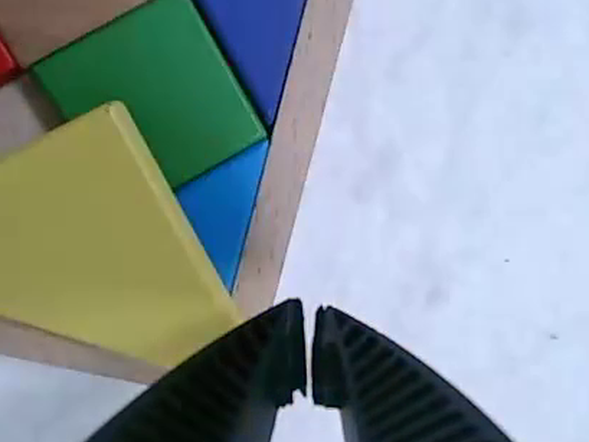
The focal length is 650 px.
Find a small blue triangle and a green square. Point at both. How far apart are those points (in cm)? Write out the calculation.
Small blue triangle: at (219, 206), depth ≈ 14.1 cm
Green square: at (154, 77), depth ≈ 13.5 cm
Difference in the image plane ≈ 2.9 cm
Depth difference = 14.1 − 13.5 = 0.6 cm
Distance = √(difference in the image plane² + depth difference²) = √(2.9² + 0.6²) = 3.0 cm
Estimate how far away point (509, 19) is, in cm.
14.9
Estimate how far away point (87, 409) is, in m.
0.15
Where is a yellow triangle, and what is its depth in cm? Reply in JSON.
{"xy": [46, 242], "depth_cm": 13.2}
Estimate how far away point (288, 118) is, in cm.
14.1
